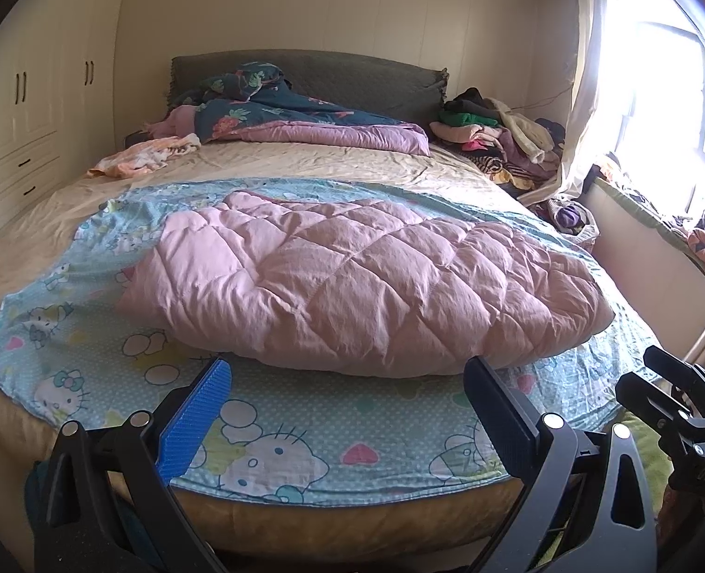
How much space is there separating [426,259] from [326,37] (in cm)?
238.1

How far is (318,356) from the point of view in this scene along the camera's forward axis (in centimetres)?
22.5

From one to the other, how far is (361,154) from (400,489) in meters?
1.246

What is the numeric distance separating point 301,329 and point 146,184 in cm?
83.6

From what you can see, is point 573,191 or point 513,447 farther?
point 573,191

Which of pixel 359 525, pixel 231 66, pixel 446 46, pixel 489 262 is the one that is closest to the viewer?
pixel 359 525

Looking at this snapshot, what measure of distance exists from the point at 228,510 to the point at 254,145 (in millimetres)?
1344

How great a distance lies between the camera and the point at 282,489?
187mm

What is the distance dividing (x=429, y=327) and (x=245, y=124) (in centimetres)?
136.3

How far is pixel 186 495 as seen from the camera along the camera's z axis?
0.530 ft

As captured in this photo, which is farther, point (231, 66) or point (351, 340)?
point (231, 66)

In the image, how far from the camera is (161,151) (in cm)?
90.5

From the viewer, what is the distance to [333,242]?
0.279 metres

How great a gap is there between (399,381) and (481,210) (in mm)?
699

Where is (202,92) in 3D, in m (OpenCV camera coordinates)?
(-0.888, -1.155, 1.250)

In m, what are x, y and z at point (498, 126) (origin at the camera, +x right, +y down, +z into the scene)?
(1.033, -1.116, 1.599)

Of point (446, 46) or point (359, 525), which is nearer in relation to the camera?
point (359, 525)

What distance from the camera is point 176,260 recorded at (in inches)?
8.25

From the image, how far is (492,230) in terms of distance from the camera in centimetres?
40.9

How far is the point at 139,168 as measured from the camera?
0.773 metres

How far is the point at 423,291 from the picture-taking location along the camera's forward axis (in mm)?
251

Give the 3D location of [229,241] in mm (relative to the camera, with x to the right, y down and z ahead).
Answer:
(-123, -45, 267)

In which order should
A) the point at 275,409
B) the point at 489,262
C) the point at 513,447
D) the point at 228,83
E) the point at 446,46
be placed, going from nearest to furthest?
the point at 513,447 < the point at 275,409 < the point at 489,262 < the point at 228,83 < the point at 446,46
